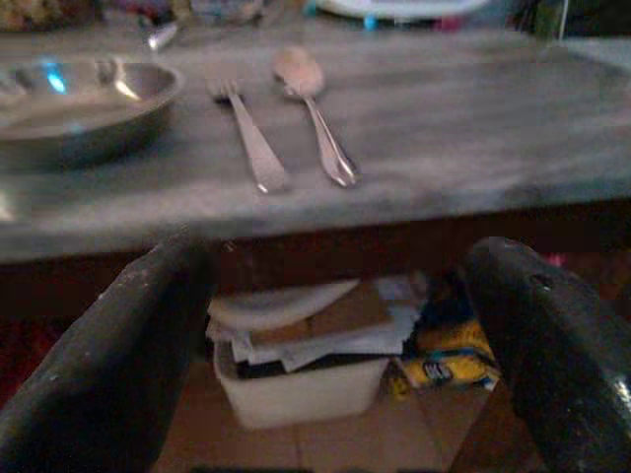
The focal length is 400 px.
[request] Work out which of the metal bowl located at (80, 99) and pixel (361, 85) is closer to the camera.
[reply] The metal bowl located at (80, 99) is the nearer one.
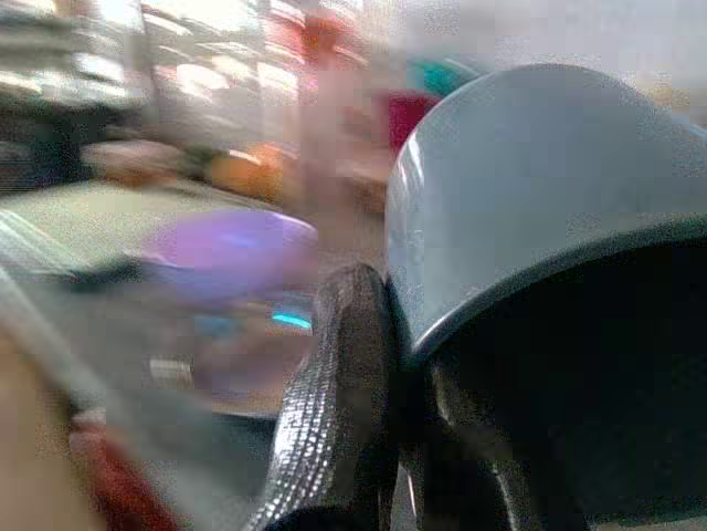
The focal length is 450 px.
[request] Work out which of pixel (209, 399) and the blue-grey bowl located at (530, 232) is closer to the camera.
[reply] The blue-grey bowl located at (530, 232) is the nearer one.
